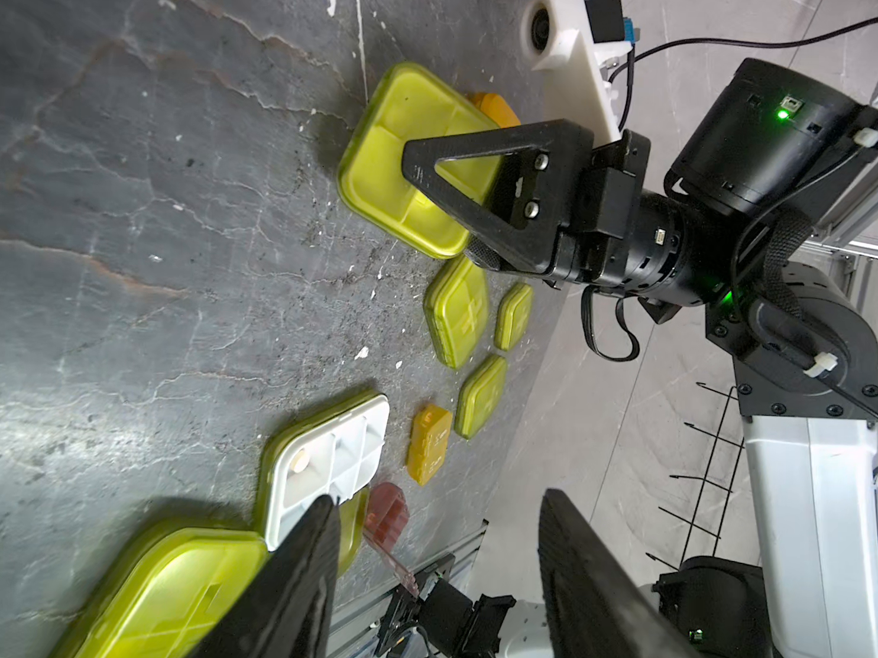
> How far from the tips of my gripper is the green lid located at <482, 392>? Measure in millimetres. A rough figure will do. Answer in JSON.
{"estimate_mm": 354}
> Left of the end effector or right of it, where's the white four-cell tray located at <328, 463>? Answer in JSON.
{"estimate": "left"}
> What's the remaining forward stroke to the white four-cell tray? Measure in millimetres. A rough figure will do. Answer in JSON.
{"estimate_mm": 100}
